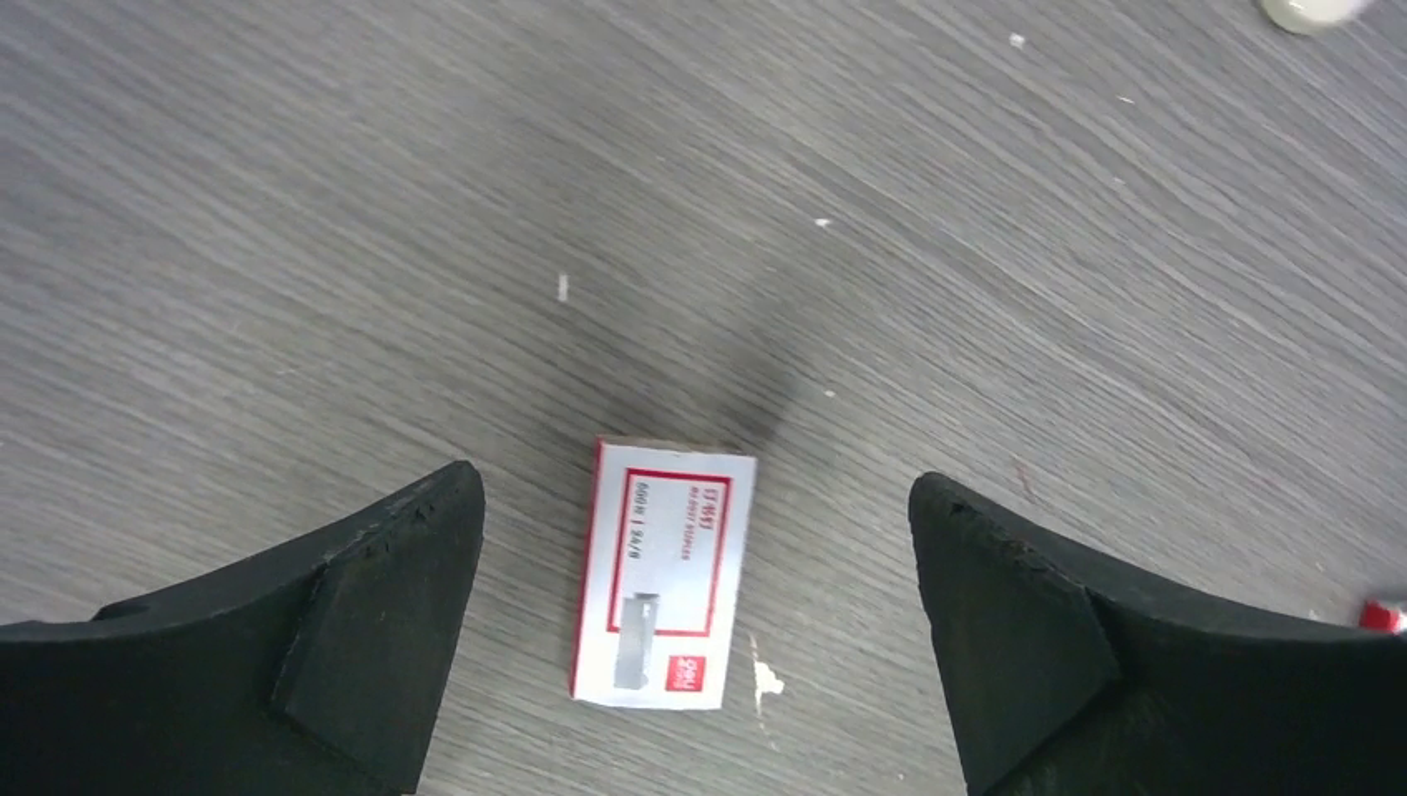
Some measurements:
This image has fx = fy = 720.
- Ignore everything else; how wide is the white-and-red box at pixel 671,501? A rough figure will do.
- Looks like 0.04 meters.
